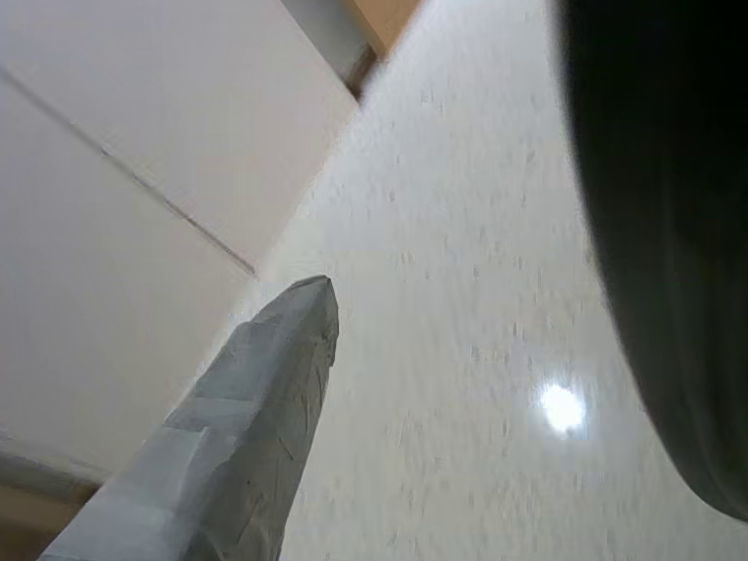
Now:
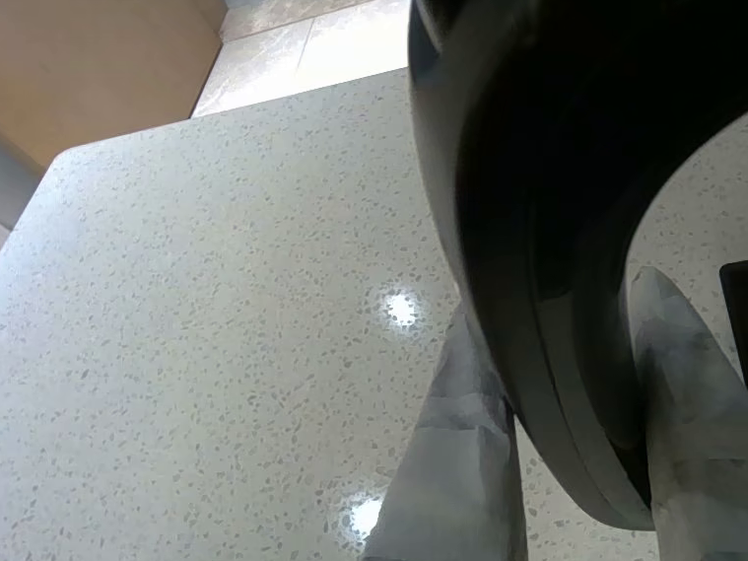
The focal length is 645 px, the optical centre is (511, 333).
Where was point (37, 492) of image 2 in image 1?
[462, 272]
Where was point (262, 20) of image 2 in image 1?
out of view
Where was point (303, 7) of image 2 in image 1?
out of view
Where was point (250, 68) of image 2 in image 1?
out of view
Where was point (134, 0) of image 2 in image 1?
out of view
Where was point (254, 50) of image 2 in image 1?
out of view
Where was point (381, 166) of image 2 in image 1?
out of view
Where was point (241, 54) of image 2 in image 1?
out of view
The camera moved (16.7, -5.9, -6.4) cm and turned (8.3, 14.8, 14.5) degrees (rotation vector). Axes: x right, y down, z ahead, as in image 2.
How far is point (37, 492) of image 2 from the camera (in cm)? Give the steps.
In image 1: (462, 272)
Lens distortion: small
Corrected for the turn = (462, 272) rotated by (-8.3, -14.8, -14.5) degrees = (286, 401)
Parallax in x = 286 − 37 = 249 px
Pixels from centre = 286 − 511 = -225 px
Depth = (focal length × move right − pixels from centre × move ahead) ÷ parallax = (645 × 16.7 − (-225) × (-6.4)) ÷ 249 = (10771.5 − 1440) ÷ 249 = 9331.5 ÷ 249 = 37.5 cm
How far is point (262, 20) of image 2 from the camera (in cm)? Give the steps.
In image 1: out of view, so can't triangulate
Depth ≈ 290.1 cm
